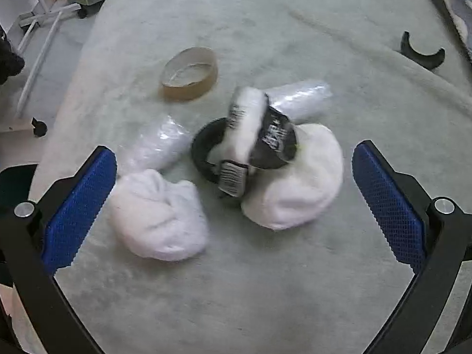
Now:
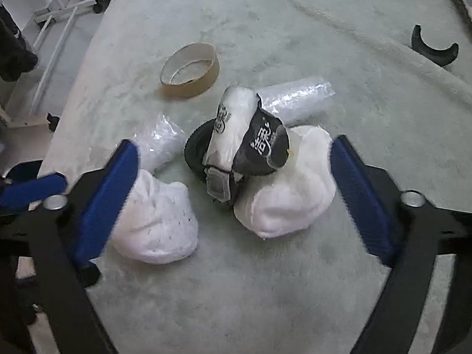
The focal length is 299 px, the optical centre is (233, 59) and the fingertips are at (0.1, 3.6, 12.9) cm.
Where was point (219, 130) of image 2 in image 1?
[234, 127]
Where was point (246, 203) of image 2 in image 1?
[256, 197]
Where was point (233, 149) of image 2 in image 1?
[248, 144]
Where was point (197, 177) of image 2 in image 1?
[203, 175]
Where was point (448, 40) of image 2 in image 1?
[435, 45]
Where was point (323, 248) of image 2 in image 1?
[329, 239]
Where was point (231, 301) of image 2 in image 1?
[242, 295]
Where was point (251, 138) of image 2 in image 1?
[263, 134]
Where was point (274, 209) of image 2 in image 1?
[286, 200]
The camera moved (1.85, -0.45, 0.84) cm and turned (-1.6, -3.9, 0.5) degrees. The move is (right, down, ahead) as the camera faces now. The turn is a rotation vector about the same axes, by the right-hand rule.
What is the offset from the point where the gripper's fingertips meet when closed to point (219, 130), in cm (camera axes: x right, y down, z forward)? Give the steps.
Same point in image 1: (234, 127)
Lens distortion: small
Without the rotation = (234, 127) rotated by (1.6, 3.9, -0.5) degrees = (255, 118)
Shift in x = 255 − 219 = 36 px
Pixels from centre = 255 − 233 = 22 px
Depth = (focal length × move right − pixels from centre × move ahead) / shift = (299 × 1.85 − 22 × 0.84) / 36 = (553.15 − 18.48) / 36 = 534.67 / 36 = 14.9 cm
Right of the camera = (x − centre x) × depth / focal length = (219 − 233) × 14.9 / 299 = -0.7 cm
Down from the camera = (y − centre y) × depth / focal length = (130 − 59) × 14.9 / 299 = 3.5 cm
Offset = (right, down, depth) − fingertips = (-0.7, 3.5, 14.9) − (0.1, 3.6, 12.9) = (-0.8, -0.1, 2.0) cm
Between the fingers? no
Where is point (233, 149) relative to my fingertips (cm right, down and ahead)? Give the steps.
Same point in image 1: (248, 144)
Lens distortion: small
Without the rotation = (248, 144) rotated by (1.6, 3.9, -0.5) degrees = (269, 135)
Shift in x = 269 − 233 = 36 px
Pixels from centre = 269 − 233 = 36 px
Depth = (focal length × move right − pixels from centre × move ahead) / shift = (299 × 1.85 − 36 × 0.84) / 36 = (553.15 − 30.24) / 36 = 522.91 / 36 = 14.5 cm
Right of the camera = (x − centre x) × depth / focal length = (233 − 233) × 14.5 / 299 = 0.0 cm
Down from the camera = (y − centre y) × depth / focal length = (149 − 59) × 14.5 / 299 = 4.4 cm
Offset = (right, down, depth) − fingertips = (0.0, 4.4, 14.5) − (0.1, 3.6, 12.9) = (-0.1, 0.8, 1.6) cm
Between the fingers? maybe
